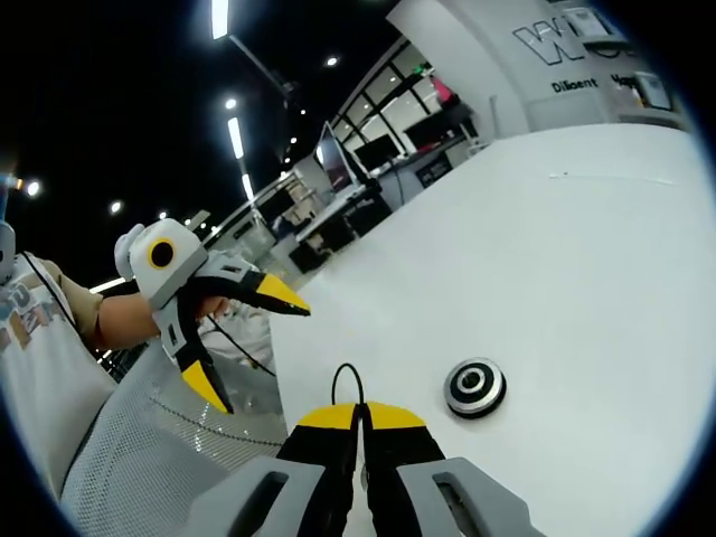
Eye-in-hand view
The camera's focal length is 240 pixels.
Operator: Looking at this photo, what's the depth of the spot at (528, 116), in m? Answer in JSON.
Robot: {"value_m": 0.687}
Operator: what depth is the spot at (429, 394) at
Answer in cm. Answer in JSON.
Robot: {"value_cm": 16.7}
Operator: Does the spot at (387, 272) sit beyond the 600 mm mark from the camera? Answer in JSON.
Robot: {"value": false}
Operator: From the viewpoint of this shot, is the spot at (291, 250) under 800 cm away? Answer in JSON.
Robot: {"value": true}
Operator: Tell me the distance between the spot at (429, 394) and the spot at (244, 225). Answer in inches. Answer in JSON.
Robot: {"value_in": 173.8}
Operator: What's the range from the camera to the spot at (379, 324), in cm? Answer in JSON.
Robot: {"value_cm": 28.2}
